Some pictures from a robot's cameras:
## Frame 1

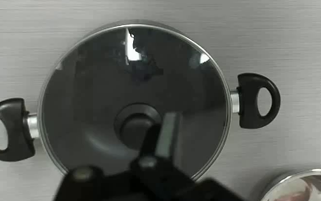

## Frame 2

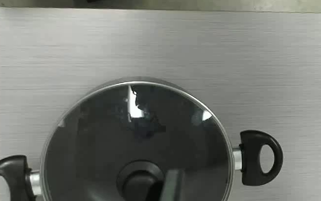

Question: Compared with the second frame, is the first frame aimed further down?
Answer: Yes.

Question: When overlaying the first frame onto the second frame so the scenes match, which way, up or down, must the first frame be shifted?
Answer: Down.

